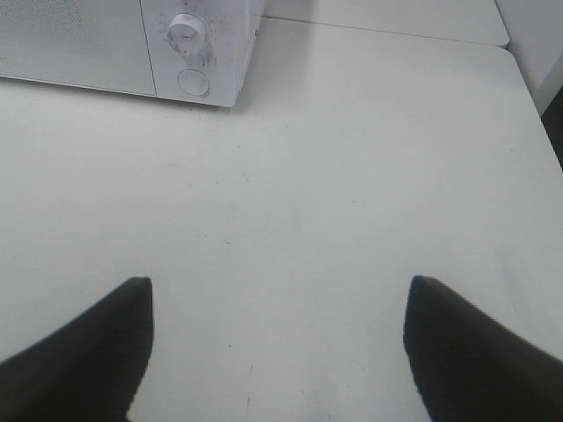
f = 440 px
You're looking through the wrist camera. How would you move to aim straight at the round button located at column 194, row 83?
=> left by 89 mm, up by 13 mm
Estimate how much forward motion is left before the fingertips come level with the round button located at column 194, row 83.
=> 408 mm
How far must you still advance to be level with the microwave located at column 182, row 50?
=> 369 mm
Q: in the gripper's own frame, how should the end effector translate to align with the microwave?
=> left by 92 mm, up by 49 mm
